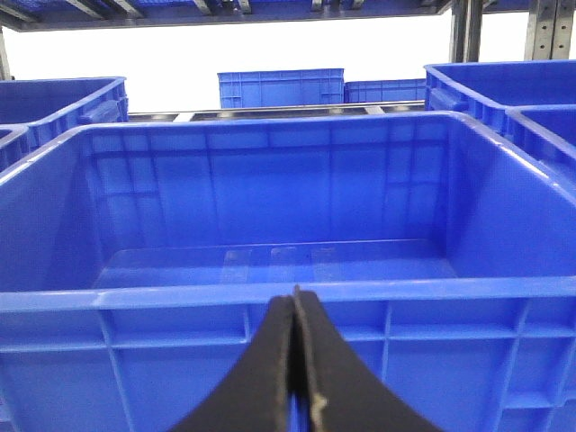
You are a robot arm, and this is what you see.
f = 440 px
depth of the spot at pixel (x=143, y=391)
It's roughly 23.8cm from the lens.
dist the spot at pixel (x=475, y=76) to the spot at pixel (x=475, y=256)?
Just about 48.0cm.
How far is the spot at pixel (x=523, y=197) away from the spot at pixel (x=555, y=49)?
About 157.3cm.
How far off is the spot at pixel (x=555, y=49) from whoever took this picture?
I'd say 159.1cm.
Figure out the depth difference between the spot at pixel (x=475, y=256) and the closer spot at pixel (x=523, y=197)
Roughly 9.3cm.
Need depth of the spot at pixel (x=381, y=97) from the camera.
Roughly 186.5cm.
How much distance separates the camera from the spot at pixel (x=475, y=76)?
Somewhere near 79.5cm.
